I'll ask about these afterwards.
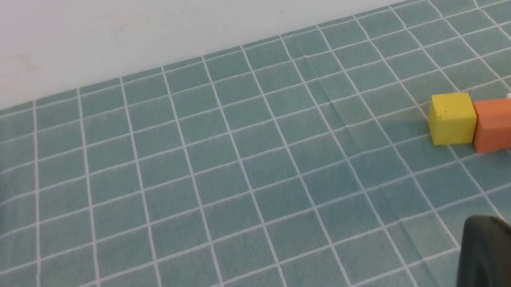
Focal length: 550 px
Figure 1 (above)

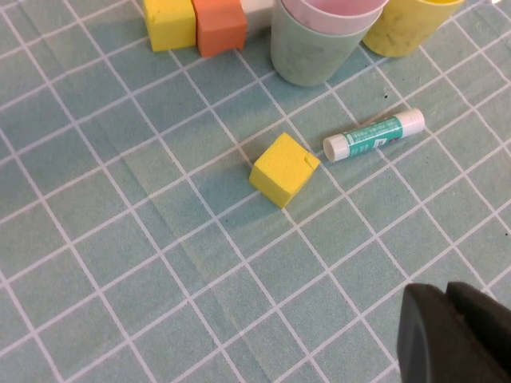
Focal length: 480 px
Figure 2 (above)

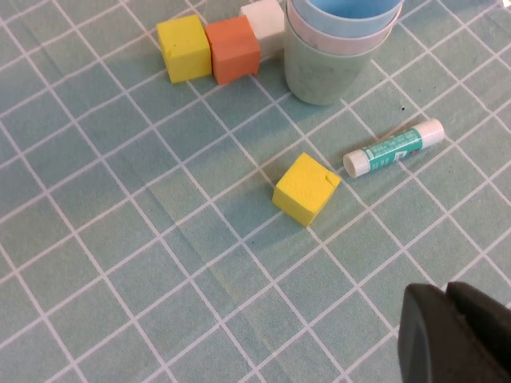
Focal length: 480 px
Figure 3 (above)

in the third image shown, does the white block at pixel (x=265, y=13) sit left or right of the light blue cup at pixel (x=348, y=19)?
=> left
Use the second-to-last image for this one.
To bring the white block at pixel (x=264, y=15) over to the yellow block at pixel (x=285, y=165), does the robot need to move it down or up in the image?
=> down
